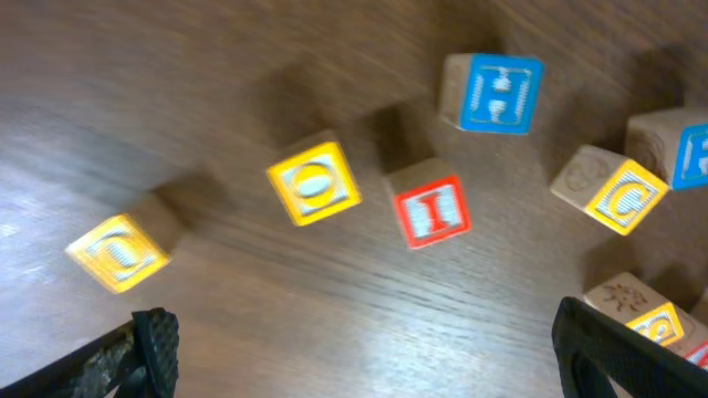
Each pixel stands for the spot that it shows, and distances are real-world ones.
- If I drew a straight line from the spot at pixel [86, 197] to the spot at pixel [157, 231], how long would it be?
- 2.0 inches
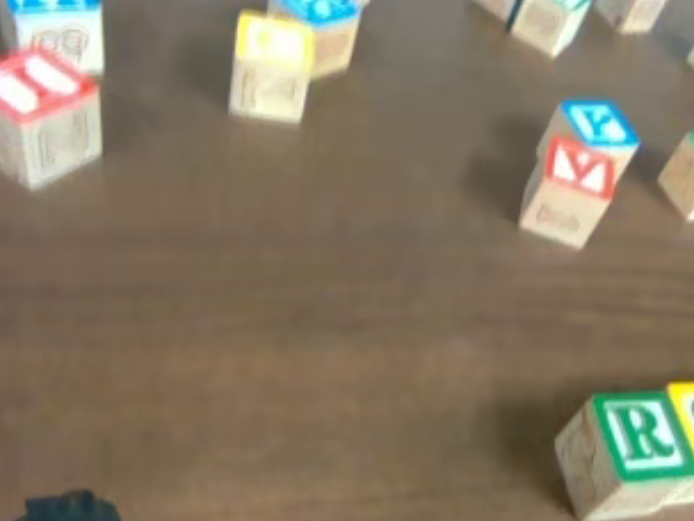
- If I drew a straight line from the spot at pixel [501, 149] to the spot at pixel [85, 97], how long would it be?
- 7.0 inches
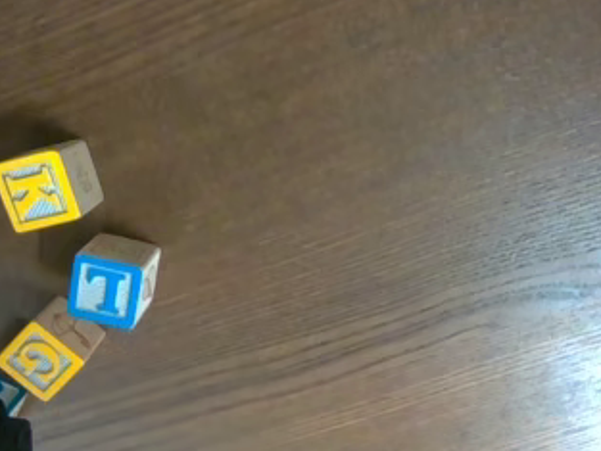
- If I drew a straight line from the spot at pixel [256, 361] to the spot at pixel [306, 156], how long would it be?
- 4.3 inches
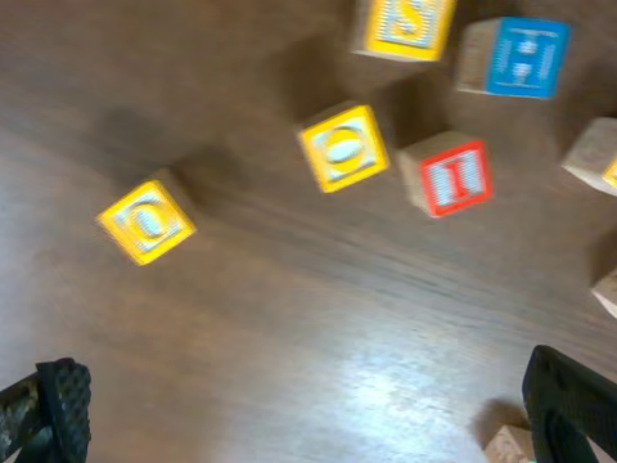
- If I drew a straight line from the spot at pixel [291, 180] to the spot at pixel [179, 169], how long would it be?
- 2.2 inches
